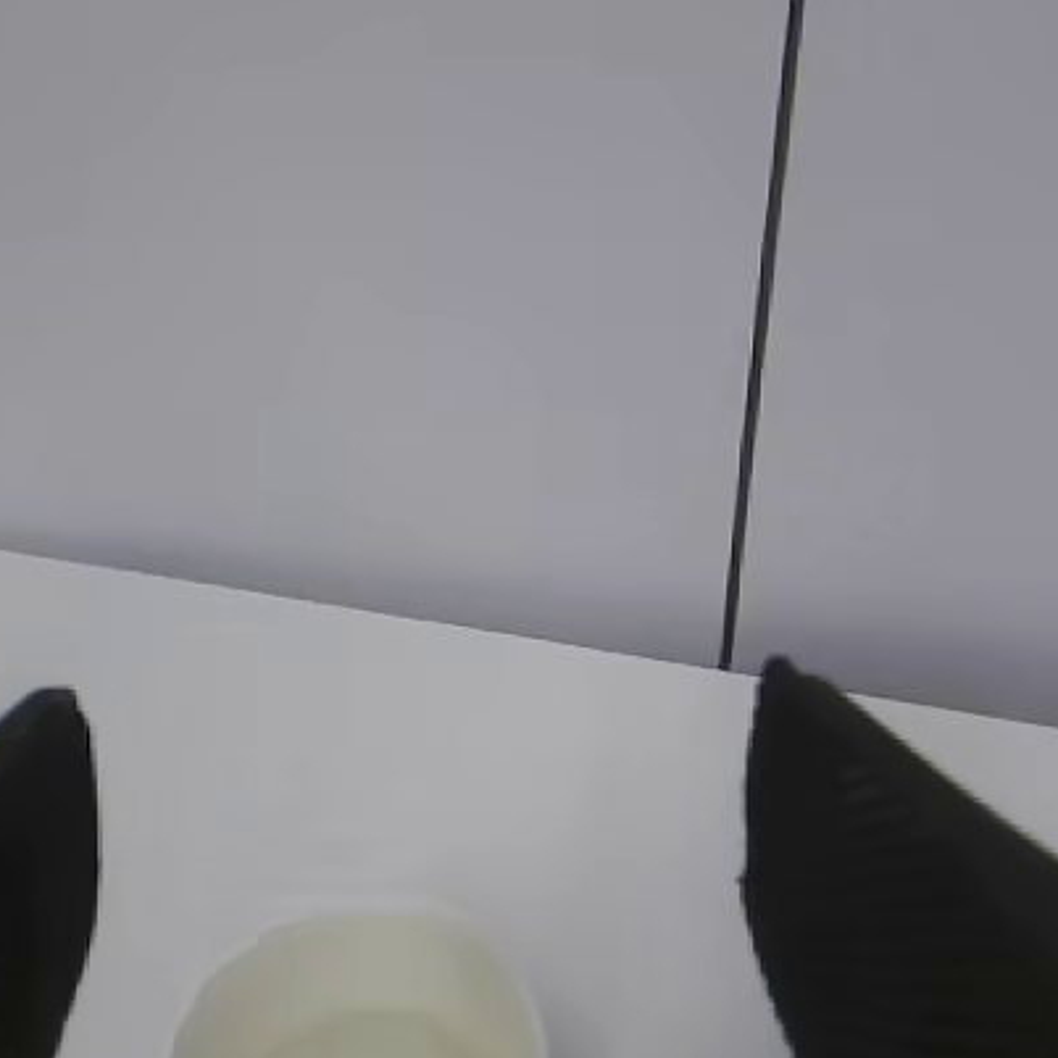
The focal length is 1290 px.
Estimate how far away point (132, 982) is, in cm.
36.0
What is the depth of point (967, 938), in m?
0.081
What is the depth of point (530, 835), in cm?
39.1
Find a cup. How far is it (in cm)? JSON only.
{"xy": [353, 1051], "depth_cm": 29.9}
